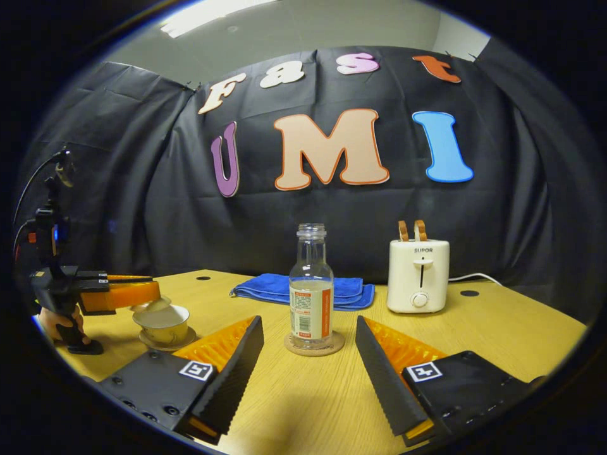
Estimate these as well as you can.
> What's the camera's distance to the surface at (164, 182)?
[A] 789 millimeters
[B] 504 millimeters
A
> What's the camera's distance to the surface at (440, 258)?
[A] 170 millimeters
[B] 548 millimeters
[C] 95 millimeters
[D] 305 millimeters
D
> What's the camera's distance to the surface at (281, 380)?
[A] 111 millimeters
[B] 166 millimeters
B
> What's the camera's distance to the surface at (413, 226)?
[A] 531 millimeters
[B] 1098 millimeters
A
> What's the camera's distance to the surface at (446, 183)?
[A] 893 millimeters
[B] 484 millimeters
B
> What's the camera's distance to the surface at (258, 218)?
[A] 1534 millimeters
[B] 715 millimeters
B
